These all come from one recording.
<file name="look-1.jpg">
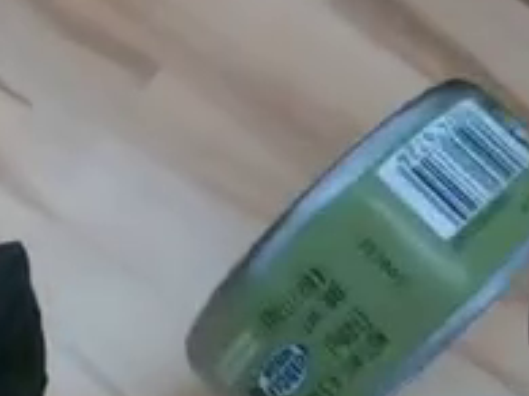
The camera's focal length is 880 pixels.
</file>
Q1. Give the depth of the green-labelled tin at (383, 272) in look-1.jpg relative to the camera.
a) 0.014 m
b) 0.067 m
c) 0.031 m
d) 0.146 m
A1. d) 0.146 m

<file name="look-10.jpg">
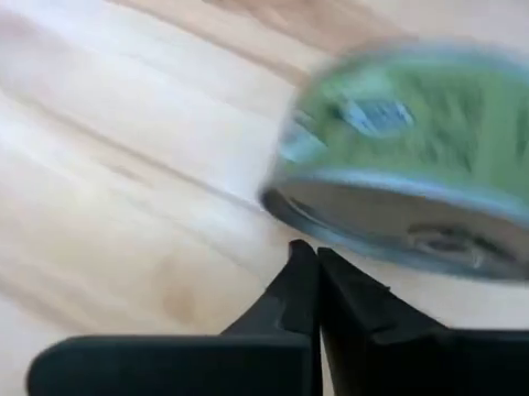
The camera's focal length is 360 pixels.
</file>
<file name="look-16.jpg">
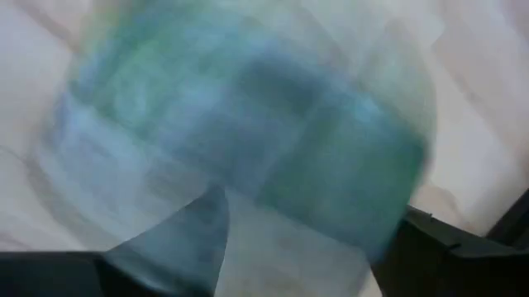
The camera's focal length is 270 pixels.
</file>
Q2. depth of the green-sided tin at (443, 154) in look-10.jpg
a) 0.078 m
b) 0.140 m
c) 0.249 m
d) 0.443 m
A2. a) 0.078 m

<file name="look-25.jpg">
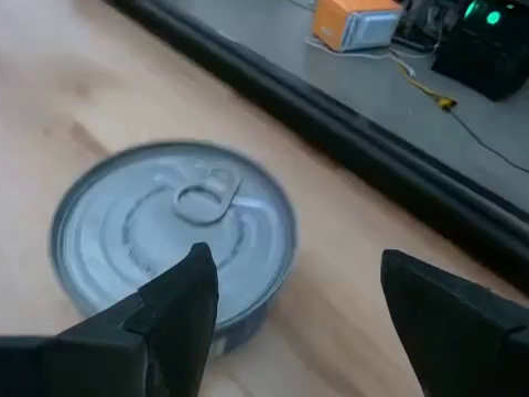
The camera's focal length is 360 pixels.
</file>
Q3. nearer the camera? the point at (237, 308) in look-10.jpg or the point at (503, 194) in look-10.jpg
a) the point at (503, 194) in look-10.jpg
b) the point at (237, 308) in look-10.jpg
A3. a) the point at (503, 194) in look-10.jpg

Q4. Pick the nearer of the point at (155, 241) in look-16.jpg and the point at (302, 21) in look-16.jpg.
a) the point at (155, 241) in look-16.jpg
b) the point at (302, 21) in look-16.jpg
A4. a) the point at (155, 241) in look-16.jpg

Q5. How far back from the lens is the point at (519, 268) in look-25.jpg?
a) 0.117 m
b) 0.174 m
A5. b) 0.174 m

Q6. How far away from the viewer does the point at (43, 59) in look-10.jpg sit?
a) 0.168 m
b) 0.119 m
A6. a) 0.168 m

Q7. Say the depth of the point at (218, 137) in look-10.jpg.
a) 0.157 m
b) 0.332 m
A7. a) 0.157 m

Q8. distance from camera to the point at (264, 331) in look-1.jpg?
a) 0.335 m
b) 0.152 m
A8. b) 0.152 m

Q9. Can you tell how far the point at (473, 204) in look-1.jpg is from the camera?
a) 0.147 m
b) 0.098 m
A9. a) 0.147 m

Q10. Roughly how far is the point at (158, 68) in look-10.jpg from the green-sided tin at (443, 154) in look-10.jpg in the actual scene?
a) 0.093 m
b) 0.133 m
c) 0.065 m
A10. b) 0.133 m

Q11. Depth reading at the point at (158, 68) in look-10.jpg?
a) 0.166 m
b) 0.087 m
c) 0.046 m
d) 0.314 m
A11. a) 0.166 m

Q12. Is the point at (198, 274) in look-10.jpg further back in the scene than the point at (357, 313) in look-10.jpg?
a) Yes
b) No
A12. a) Yes

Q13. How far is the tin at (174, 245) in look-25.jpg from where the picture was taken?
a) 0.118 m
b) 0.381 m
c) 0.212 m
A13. a) 0.118 m

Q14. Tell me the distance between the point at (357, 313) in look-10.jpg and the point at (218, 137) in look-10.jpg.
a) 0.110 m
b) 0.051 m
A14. a) 0.110 m

